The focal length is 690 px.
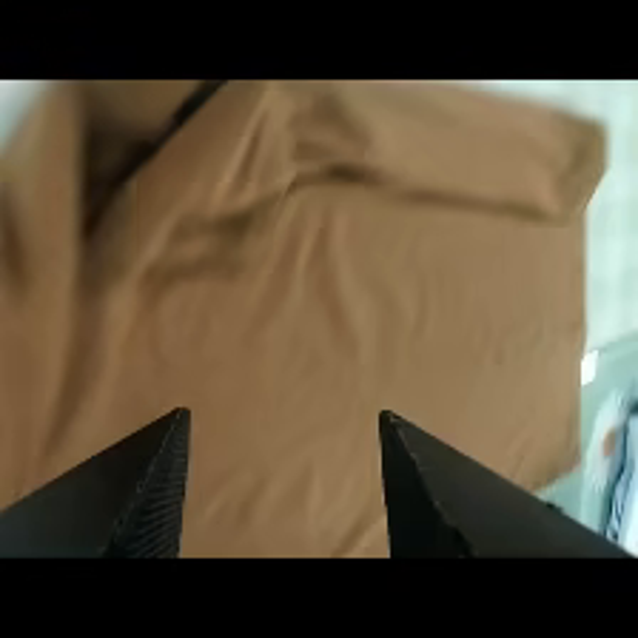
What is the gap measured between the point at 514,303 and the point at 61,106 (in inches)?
15.93

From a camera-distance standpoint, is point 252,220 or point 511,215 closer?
point 252,220

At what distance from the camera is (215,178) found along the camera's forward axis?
349 millimetres

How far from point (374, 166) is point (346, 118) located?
0.038 metres

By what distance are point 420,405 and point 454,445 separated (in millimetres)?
66

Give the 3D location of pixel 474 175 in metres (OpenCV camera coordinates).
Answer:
(0.131, -0.115, 0.505)

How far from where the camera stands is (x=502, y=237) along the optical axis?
0.543 metres

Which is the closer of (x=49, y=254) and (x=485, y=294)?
(x=49, y=254)

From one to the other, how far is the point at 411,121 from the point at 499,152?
109mm

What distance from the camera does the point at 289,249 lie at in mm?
391

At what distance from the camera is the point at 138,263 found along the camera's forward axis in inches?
12.85

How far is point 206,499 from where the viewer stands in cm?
38.3

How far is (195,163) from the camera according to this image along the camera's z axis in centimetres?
34.0

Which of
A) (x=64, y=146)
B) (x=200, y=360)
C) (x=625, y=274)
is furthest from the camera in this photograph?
(x=625, y=274)

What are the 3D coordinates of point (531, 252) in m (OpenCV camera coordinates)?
(0.197, -0.066, 0.577)

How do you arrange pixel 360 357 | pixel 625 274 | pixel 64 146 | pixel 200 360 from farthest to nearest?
pixel 625 274, pixel 360 357, pixel 200 360, pixel 64 146

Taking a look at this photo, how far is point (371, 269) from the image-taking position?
44.2cm

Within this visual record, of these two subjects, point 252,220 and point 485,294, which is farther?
point 485,294

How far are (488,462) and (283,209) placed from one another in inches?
12.82

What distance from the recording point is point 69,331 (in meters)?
0.309

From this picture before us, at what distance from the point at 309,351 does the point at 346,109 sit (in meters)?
0.146

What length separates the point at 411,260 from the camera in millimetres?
469

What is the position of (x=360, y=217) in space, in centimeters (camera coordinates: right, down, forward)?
(3.9, -7.0, 42.8)
